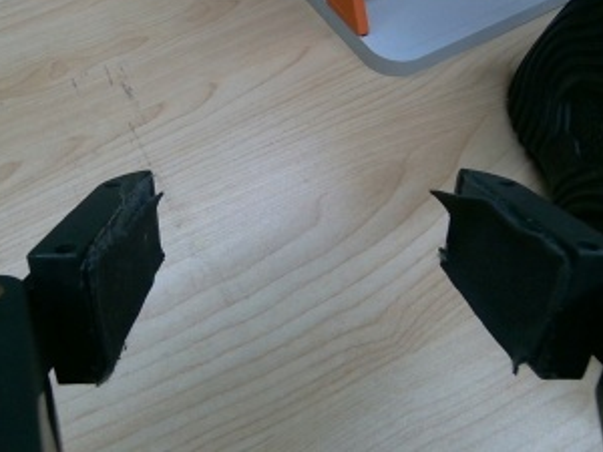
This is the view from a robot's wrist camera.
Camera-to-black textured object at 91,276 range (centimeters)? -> Roughly 8.3 centimeters.
